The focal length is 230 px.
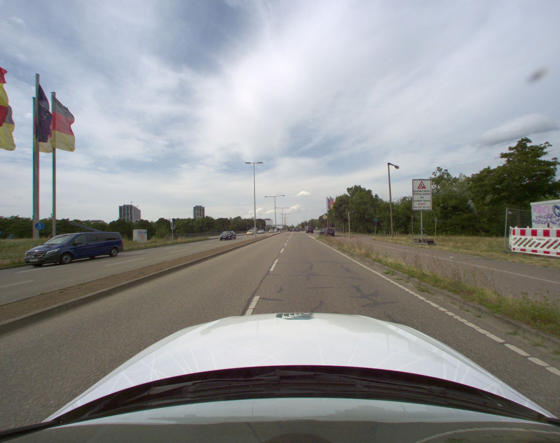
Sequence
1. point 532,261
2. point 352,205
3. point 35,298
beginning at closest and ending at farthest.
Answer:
point 35,298 → point 532,261 → point 352,205

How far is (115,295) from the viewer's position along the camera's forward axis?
5.61 m

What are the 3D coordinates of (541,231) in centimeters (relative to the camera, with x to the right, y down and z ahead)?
(955, 37, 784)

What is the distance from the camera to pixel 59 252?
14088 millimetres

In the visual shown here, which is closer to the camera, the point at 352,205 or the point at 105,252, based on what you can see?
the point at 105,252

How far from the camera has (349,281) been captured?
6432 mm

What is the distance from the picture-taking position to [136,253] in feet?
65.4

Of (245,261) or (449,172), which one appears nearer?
(245,261)

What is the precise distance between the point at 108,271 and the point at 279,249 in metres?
9.62

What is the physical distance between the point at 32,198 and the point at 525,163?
2253 inches

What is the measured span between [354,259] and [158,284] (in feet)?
26.2

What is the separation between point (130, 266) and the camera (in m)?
11.0

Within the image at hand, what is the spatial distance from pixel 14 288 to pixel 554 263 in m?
16.5

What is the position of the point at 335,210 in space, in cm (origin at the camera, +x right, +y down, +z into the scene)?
(1195, -228, 4842)

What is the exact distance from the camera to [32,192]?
3176 centimetres

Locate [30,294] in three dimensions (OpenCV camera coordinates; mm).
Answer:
(-6653, 1928, 6453)

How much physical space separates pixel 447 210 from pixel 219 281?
36526 millimetres

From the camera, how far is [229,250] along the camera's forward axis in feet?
51.6

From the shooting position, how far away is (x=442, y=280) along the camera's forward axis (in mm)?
4759

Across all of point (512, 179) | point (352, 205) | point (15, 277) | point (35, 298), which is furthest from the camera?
point (352, 205)

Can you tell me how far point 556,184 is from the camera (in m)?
21.7

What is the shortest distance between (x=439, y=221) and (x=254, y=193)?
2597 cm

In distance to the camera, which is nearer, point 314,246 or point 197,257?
point 197,257
